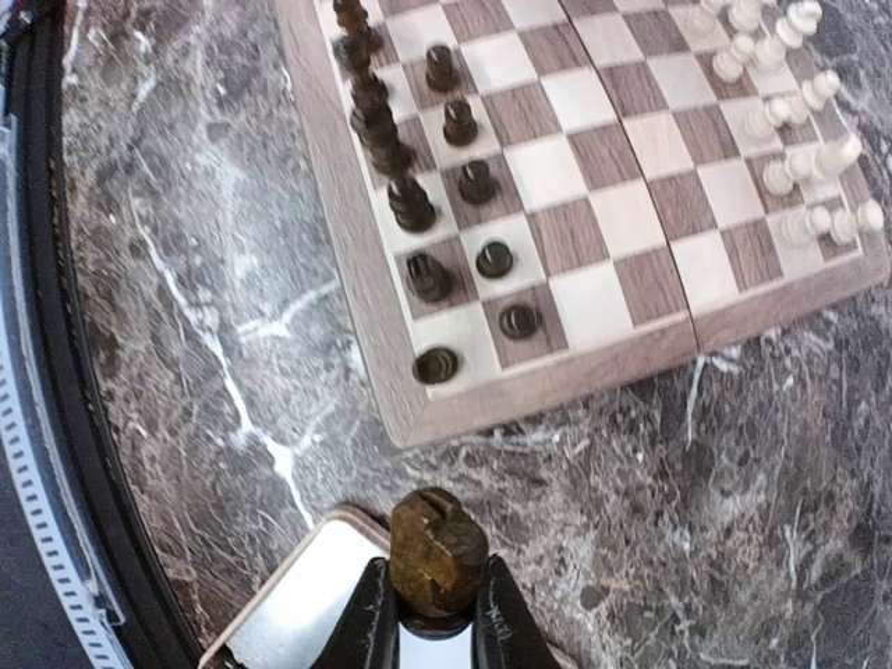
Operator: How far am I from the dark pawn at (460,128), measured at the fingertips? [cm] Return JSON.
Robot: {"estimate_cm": 16.9}
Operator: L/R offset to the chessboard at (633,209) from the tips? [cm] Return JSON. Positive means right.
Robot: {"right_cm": 8.7}
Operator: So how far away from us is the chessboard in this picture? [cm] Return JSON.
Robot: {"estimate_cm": 19.3}
